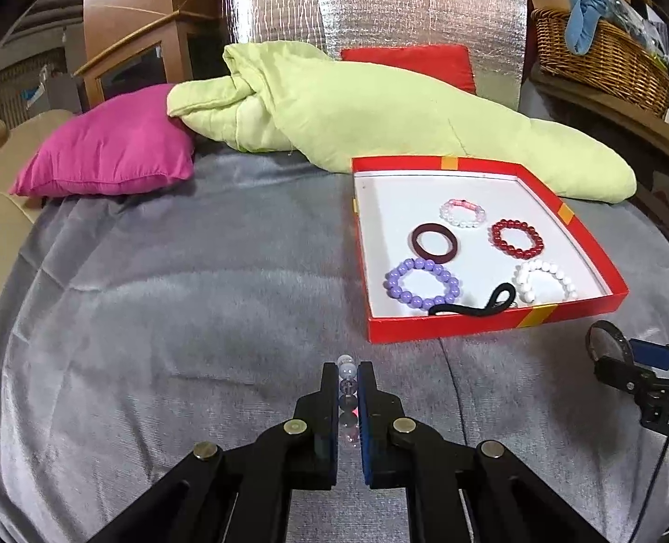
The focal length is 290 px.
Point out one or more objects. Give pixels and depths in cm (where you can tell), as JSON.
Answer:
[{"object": "red cushion", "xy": [417, 65], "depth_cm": 68.6}, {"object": "magenta pillow", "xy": [110, 149]}, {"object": "black hair tie", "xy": [473, 306]}, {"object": "dark red ring", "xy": [434, 241]}, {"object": "wicker basket", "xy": [600, 56]}, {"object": "purple bead bracelet", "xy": [422, 282]}]

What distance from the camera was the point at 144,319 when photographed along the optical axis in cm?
22.6

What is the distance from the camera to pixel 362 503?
117mm

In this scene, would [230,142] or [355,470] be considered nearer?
[355,470]

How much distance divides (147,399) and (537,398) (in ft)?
0.927

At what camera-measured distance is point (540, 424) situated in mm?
132

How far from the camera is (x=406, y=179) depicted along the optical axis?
366mm

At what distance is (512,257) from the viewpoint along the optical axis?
0.243 meters

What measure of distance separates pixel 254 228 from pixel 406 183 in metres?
0.199

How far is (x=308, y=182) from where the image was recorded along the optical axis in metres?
0.394

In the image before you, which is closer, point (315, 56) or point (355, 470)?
point (355, 470)

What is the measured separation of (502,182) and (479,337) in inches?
11.30

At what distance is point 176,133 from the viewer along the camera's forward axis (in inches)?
14.86

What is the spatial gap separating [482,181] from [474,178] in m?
0.012

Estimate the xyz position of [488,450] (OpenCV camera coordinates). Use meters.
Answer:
(0.040, 0.046, 0.056)

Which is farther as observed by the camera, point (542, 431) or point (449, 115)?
point (449, 115)

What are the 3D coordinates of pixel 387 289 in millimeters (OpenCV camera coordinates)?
(44, 15, 232)

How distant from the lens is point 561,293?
0.671ft
